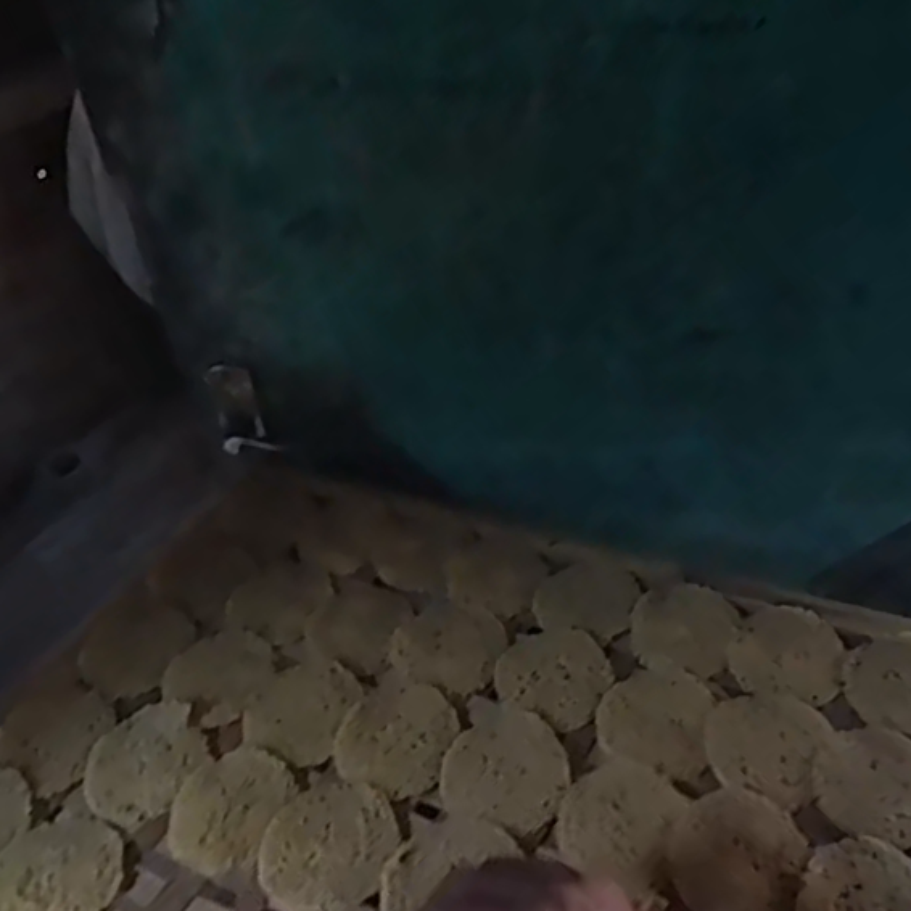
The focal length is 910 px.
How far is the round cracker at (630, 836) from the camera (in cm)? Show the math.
Edges: (559, 805), (664, 858)
Physical size ≈ 7.1 cm
Apparent size = sqrt((664 - 559)^2 + (858 - 805)^2) = 118 px
Depth = focal length * physical size / apparent size = 910 * 7.1 / 118 = 54.8 cm
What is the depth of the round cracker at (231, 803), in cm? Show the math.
Edges: (264, 750), (191, 868)
Physical size ≈ 8.7 cm
Apparent size = sqrt((264 - 191)^2 + (868 - 750)^2) = 139 px
Depth = focal length * physical size / apparent size = 910 * 8.7 / 139 = 57.0 cm
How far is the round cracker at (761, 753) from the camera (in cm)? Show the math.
Edges: (705, 720), (813, 764)
Physical size ≈ 7.4 cm
Apparent size = sqrt((813 - 705)^2 + (764 - 720)^2) = 117 px
Depth = focal length * physical size / apparent size = 910 * 7.4 / 117 = 57.6 cm
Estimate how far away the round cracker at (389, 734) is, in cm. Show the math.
Edges: (436, 687), (387, 795)
Physical size ≈ 7.8 cm
Apparent size = sqrt((436 - 387)^2 + (795 - 687)^2) = 119 px
Depth = focal length * physical size / apparent size = 910 * 7.8 / 119 = 59.6 cm
